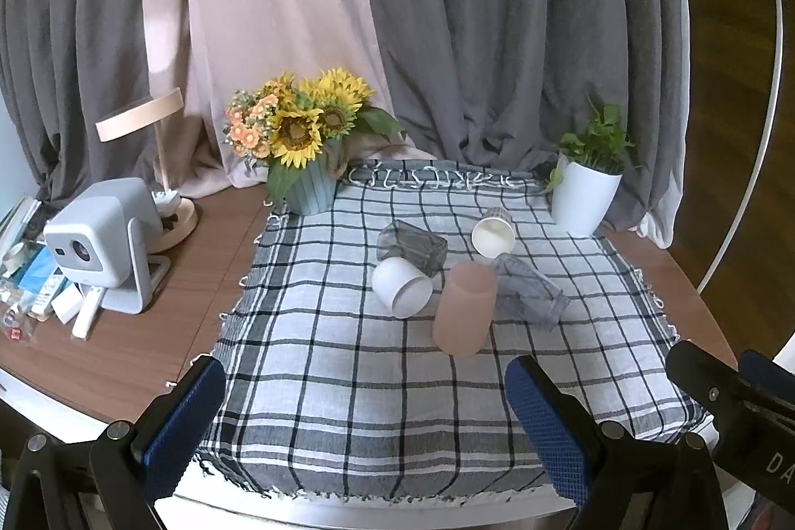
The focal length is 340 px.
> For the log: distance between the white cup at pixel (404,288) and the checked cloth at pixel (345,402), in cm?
Around 15.7 cm.
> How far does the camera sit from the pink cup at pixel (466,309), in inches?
About 14.1 in.
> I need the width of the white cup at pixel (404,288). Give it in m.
0.085 m or so.
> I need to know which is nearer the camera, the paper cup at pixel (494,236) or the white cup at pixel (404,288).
The white cup is closest.
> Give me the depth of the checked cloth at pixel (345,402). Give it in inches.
The depth is 14.2 in.
